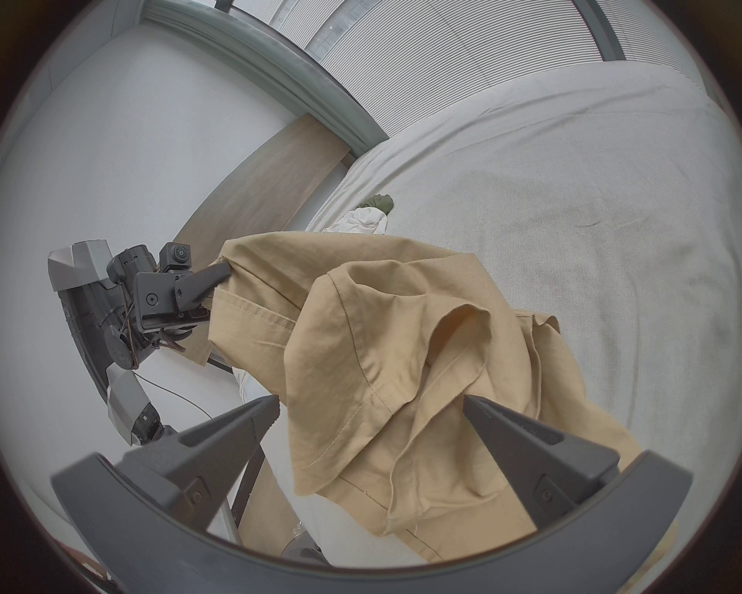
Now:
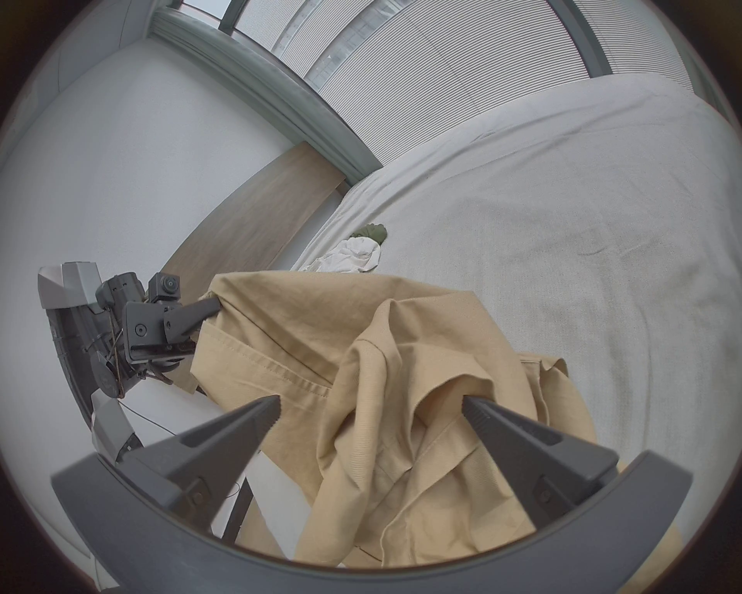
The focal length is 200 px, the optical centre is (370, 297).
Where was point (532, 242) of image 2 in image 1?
[532, 213]
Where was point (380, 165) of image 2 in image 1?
[386, 136]
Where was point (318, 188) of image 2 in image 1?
[323, 160]
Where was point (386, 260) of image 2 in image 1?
[392, 229]
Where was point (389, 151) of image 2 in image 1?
[395, 123]
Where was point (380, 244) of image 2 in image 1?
[387, 214]
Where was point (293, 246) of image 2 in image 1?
[298, 219]
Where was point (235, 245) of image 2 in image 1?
[241, 219]
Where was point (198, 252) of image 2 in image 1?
[204, 227]
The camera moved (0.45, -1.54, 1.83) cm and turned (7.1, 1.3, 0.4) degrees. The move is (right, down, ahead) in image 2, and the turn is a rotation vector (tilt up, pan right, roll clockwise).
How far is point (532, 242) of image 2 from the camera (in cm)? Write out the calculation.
Same point in image 1: (532, 213)
Lens distortion: too large to triangulate
Depth ≈ 18.6 cm
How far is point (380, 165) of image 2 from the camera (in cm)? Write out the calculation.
Same point in image 1: (386, 136)
Lens distortion: too large to triangulate
Depth ≈ 111.0 cm
